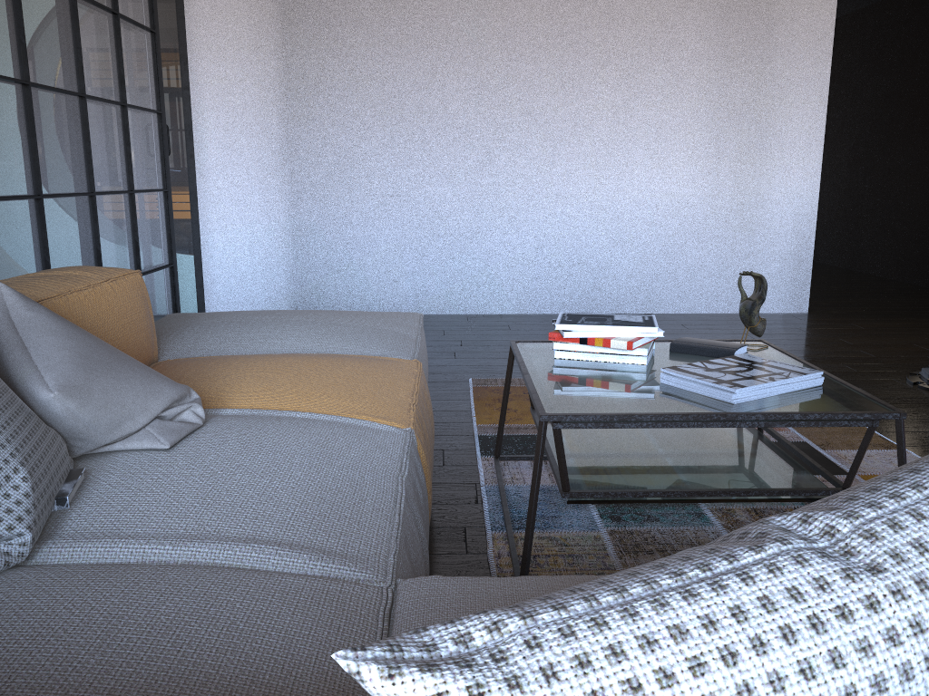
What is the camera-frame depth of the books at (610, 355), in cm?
221.2
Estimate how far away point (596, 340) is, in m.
2.170
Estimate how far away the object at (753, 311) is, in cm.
227.3
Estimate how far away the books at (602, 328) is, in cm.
219.5
